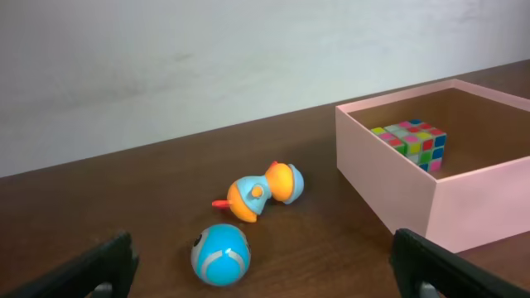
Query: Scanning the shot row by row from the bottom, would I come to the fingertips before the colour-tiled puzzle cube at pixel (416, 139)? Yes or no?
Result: Yes
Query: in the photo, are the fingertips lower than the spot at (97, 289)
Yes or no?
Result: No
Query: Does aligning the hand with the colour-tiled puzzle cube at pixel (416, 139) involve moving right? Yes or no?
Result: Yes
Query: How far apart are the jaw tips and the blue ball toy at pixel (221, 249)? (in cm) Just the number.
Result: 17.0
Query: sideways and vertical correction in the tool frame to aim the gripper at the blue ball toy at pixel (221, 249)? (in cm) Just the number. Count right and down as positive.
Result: [-4.0, 12.1]
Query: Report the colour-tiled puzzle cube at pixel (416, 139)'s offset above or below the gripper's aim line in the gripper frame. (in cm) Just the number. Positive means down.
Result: 6.9
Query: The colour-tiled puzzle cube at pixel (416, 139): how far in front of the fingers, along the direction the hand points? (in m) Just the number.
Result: 0.248
